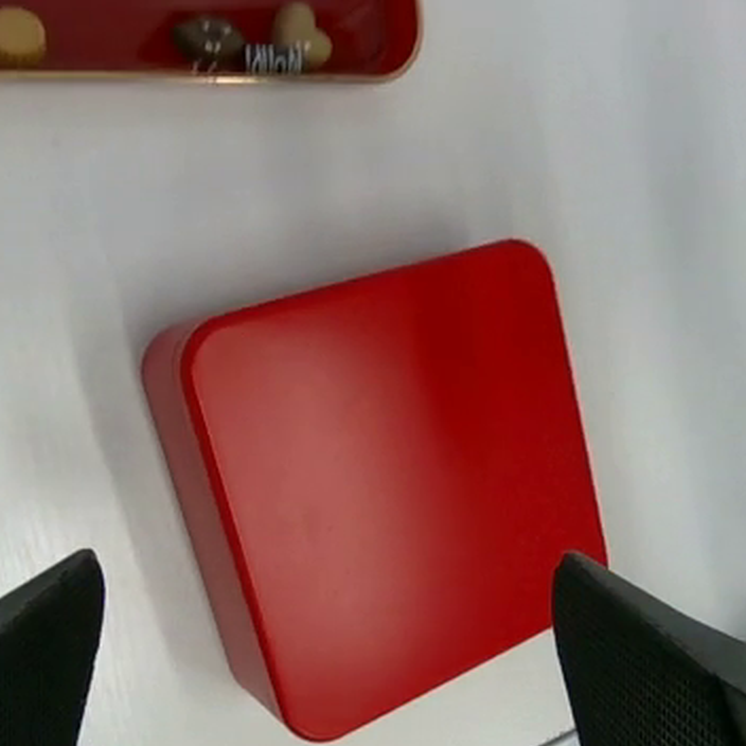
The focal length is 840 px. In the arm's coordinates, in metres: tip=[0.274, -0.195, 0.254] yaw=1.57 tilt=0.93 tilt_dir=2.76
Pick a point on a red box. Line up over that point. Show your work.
Red box: at (374, 435)
Where the gripper would land: (88, 497)
Offset right in the picture ≈ 0.102 m
Offset up in the picture ≈ 0.027 m
Picture right, in the arm's axes = (cos(yaw), sin(yaw)) = (cos(1.57), sin(1.57)) = (0.001, 1.000)
Picture up, in the arm's axes = (-sin(yaw), cos(yaw)) = (-1.000, 0.001)
Move = offset right · picture right + offset up · picture up = 0.102 · (0.001, 1.000) + 0.027 · (-1.000, 0.001) = (-0.027, 0.102) m
New position = tip + move = (0.274, -0.195) + (-0.027, 0.102) = (0.247, -0.093) m
Length of the move = √((-0.027)² + 0.102²) = 0.106 m
Lined up before the move (within 0.02 m)? 0.106 ≥ 0.02, so no
